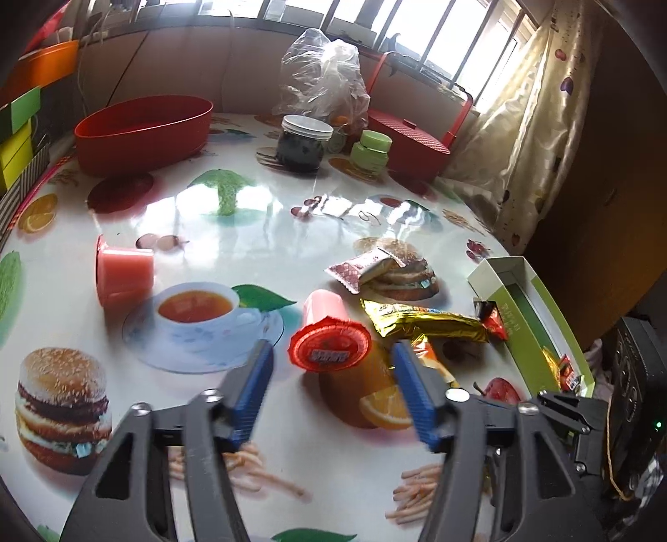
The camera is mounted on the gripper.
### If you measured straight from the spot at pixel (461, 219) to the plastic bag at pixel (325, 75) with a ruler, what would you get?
33.1 cm

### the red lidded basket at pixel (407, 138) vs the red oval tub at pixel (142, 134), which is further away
The red lidded basket

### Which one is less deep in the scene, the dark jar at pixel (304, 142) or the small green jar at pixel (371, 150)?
The dark jar

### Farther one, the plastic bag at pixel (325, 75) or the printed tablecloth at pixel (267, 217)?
The plastic bag

